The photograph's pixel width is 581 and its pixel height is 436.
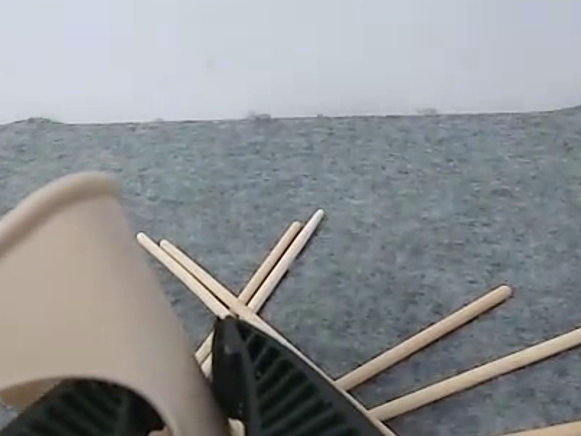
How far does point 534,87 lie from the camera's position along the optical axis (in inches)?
19.67

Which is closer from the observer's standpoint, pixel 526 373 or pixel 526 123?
pixel 526 373

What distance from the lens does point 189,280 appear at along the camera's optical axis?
367 mm

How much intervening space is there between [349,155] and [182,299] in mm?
168

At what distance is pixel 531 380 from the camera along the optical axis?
288mm

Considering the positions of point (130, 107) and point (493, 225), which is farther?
point (130, 107)

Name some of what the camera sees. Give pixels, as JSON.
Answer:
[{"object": "basket", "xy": [36, 298]}]

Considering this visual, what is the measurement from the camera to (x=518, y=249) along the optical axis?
1.177 feet

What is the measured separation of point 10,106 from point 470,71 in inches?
15.18

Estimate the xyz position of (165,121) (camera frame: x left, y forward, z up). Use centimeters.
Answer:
(10.4, 53.9, 8.0)

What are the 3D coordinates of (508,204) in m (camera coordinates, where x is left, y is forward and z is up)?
(-0.124, 0.393, 0.008)

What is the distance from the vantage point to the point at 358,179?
0.434 m

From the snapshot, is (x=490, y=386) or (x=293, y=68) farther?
(x=293, y=68)

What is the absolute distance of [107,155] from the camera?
50.3 cm

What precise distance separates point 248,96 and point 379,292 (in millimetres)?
244

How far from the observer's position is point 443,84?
0.506 metres

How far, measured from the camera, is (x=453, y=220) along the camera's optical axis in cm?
38.7

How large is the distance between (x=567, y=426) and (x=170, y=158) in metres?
0.323
